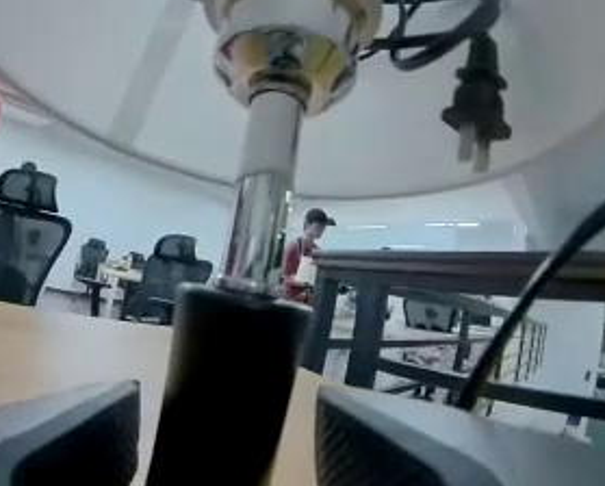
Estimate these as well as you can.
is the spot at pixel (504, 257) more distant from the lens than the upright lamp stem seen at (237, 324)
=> Yes
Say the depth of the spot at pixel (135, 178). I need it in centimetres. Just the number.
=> 519.5
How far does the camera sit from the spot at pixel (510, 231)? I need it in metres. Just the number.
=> 4.424
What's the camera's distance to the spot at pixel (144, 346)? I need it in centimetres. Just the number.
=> 49.3
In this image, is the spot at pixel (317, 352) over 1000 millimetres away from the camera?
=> No
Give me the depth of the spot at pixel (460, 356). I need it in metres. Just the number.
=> 1.733
